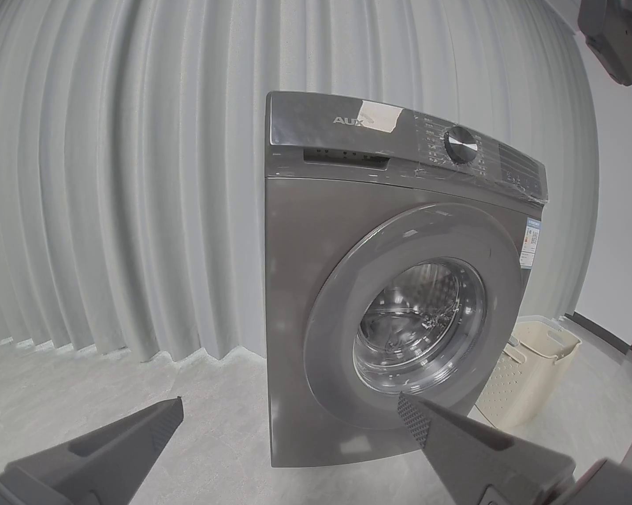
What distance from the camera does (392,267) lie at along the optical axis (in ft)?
1.196

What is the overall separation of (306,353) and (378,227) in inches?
8.82

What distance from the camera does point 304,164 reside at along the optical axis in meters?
0.305

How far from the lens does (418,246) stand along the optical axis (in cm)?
36.8

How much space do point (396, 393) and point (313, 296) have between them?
0.316 meters

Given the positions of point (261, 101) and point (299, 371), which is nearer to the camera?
point (299, 371)

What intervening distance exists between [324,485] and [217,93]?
1.291 m

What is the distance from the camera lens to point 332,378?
369 millimetres

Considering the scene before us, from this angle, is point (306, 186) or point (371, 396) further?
point (371, 396)

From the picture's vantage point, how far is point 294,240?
0.327m

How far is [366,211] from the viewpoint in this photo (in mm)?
334

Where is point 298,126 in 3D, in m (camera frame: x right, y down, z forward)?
(-0.020, -0.167, 0.288)

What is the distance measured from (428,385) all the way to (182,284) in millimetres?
913

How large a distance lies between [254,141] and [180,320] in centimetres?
76.7

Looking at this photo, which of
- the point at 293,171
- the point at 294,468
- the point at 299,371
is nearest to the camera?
the point at 293,171

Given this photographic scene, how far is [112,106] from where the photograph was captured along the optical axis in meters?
0.574

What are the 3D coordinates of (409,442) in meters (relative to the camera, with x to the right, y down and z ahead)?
(0.293, 0.530, 0.508)

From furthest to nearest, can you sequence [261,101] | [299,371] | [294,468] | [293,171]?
[261,101] → [294,468] → [299,371] → [293,171]

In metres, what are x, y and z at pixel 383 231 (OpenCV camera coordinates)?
(0.102, -0.032, 0.346)

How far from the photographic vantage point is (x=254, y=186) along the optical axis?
0.787 m

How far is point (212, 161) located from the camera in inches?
29.49

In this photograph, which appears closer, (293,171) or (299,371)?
(293,171)

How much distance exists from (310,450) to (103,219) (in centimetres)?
103.1
